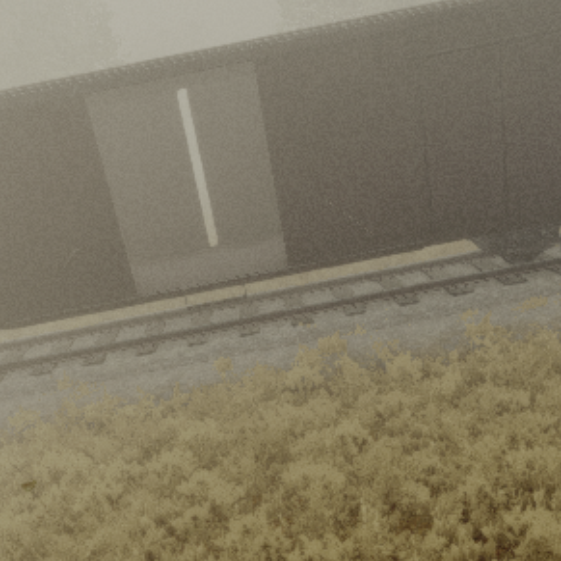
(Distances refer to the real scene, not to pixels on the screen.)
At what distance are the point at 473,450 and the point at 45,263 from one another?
25.3ft

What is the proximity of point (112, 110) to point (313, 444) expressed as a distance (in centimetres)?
897

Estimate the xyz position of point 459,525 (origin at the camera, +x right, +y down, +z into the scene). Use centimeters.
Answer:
(181, 250, 604)

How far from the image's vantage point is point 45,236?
10663mm

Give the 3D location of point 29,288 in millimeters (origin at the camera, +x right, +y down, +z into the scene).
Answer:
(-4449, 185, 10845)

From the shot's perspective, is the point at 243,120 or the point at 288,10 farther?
the point at 288,10

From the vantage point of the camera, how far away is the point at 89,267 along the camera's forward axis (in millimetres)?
10849

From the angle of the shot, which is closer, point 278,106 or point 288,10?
point 278,106

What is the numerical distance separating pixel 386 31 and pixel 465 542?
7802 mm

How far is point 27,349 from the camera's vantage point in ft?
44.0

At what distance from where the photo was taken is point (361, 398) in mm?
9195

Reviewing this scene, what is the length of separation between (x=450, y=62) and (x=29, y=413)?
9090 mm

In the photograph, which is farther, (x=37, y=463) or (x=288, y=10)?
(x=288, y=10)

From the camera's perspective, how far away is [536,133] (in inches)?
434

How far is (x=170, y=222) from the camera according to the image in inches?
558

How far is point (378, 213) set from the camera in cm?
1107

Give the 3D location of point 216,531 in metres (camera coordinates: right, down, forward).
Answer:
(-0.78, 3.05, 7.10)

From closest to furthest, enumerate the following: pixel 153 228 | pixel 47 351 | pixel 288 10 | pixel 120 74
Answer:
pixel 120 74, pixel 47 351, pixel 153 228, pixel 288 10

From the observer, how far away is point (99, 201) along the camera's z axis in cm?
1061

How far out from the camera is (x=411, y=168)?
35.9 feet

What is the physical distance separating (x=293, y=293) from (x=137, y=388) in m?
4.97

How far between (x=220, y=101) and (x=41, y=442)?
8.13 meters

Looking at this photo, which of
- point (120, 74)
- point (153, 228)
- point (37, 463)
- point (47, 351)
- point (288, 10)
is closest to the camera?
point (37, 463)
